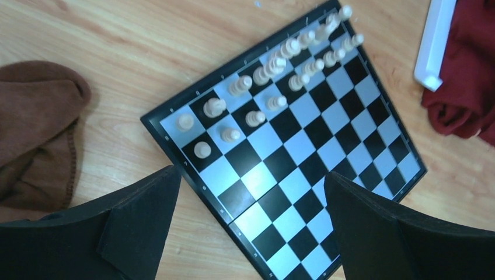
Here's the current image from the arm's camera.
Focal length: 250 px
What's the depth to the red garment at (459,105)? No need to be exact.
Estimated at 14 inches.

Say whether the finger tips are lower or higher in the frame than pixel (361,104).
In the frame, the finger tips appear lower than pixel (361,104).

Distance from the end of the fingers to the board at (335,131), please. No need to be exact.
Estimated at 8 inches.

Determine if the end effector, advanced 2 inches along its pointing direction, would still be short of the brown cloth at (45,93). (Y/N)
Y

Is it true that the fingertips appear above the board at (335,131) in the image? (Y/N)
N.

